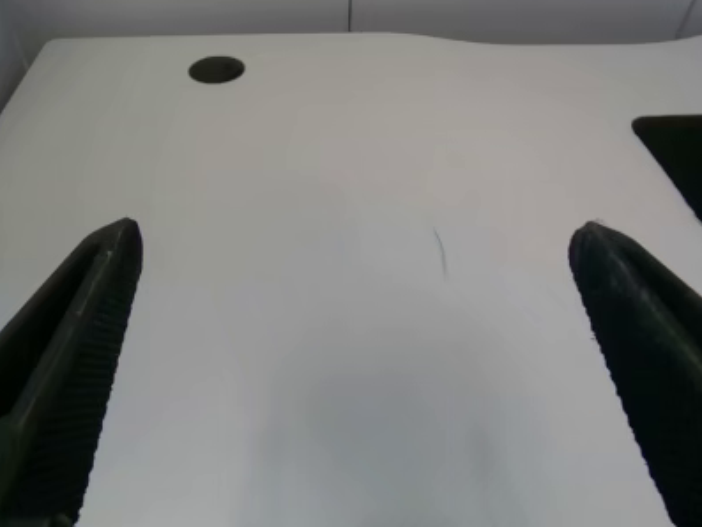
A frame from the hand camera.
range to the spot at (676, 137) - 53.9 cm
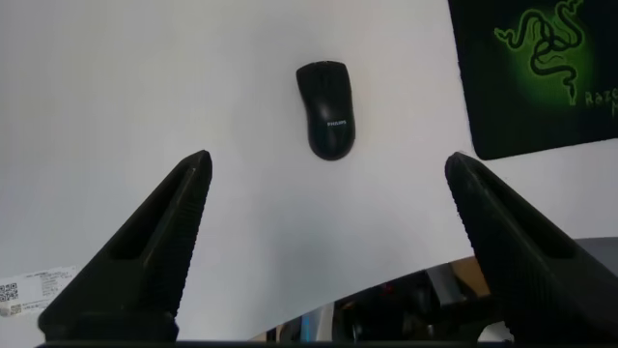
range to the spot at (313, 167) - 36.2 cm
